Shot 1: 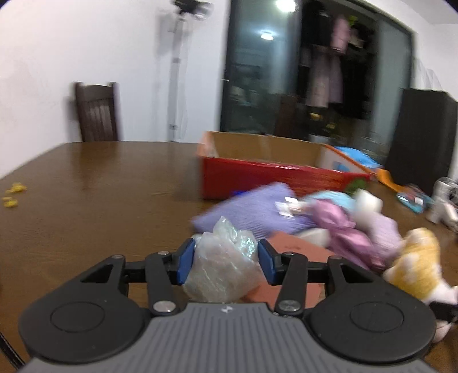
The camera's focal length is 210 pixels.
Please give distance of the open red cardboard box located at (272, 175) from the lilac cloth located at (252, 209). 97 mm
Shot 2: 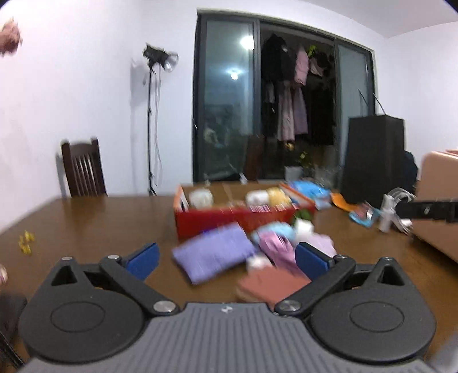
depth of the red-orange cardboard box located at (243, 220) 438 mm
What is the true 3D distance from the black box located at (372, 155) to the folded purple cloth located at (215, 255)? 585 mm
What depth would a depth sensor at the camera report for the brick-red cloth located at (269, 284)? 261 mm
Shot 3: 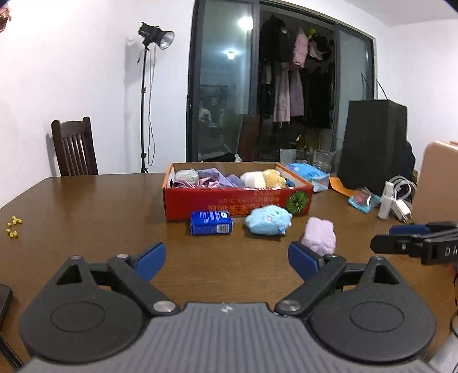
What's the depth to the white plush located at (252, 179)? 532 mm
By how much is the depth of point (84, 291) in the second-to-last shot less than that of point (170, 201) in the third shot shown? 337 mm
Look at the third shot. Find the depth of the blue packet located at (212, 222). 368 mm
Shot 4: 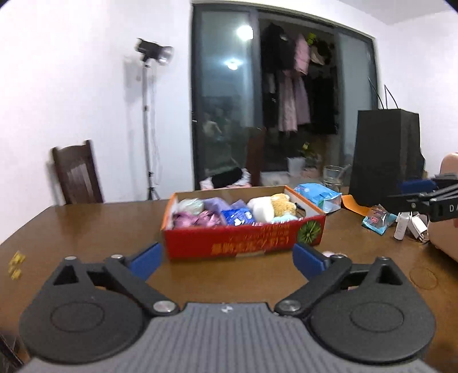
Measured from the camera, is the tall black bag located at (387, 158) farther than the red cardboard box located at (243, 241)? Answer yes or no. Yes
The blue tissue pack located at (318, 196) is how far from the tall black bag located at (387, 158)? 247 mm
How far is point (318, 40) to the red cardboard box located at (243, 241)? 3092 mm
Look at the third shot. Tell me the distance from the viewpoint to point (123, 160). 1759 mm
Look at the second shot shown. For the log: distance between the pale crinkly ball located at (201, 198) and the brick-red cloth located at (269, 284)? 359 mm
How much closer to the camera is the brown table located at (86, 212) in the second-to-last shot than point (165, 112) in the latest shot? 1307 mm
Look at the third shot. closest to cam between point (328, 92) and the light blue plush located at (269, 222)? The light blue plush located at (269, 222)
